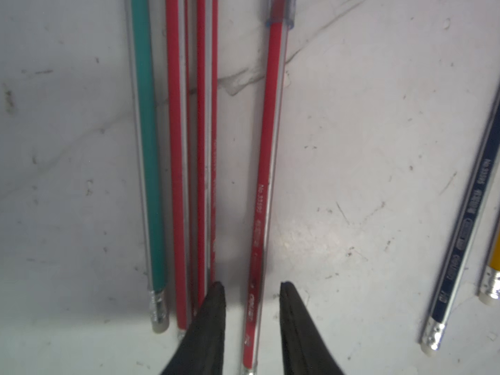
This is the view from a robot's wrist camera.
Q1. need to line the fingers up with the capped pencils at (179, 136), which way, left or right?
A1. left

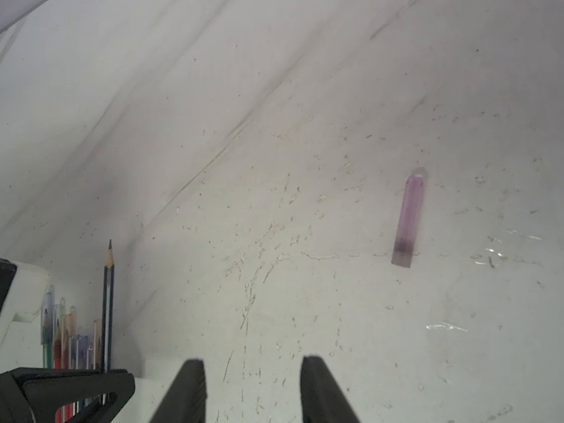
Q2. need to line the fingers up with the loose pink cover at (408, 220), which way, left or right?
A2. right

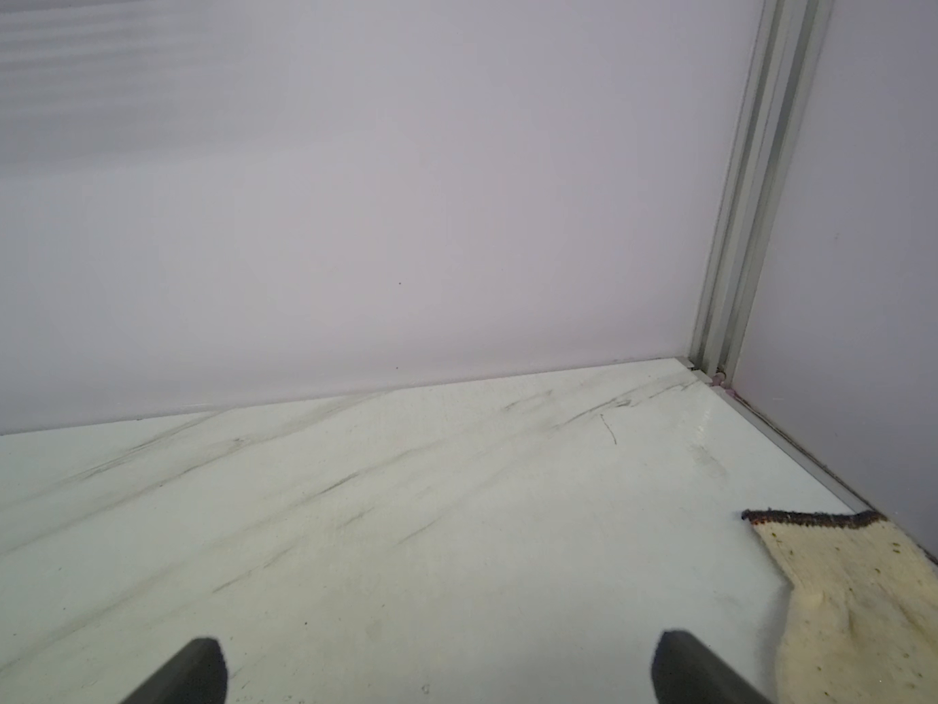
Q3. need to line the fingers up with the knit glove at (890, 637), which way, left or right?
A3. right

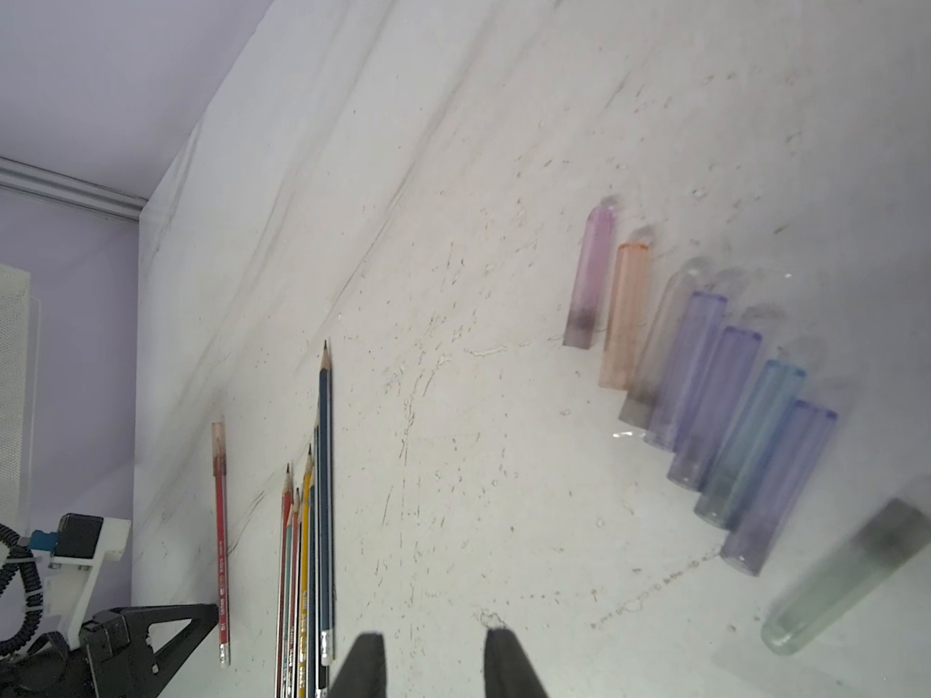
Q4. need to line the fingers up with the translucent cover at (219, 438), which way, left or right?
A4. left

